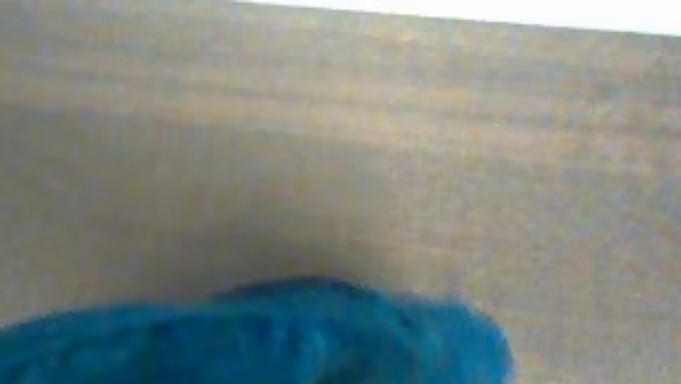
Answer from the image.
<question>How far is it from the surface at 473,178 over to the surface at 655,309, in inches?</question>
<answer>approx 6.7 in</answer>
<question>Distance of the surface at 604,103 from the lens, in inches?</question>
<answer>About 28.1 in.</answer>
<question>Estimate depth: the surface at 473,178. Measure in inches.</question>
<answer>Its depth is about 26.8 in.</answer>
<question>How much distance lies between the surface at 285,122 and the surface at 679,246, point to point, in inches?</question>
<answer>~13.1 in</answer>
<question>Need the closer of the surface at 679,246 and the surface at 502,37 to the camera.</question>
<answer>The closer one is the surface at 679,246.</answer>
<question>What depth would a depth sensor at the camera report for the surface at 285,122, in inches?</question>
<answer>Approximately 28.0 in.</answer>
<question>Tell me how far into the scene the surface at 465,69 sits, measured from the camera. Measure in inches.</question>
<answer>The camera is 29.0 in from the surface at 465,69.</answer>
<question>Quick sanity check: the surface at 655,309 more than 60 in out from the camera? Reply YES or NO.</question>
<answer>NO</answer>
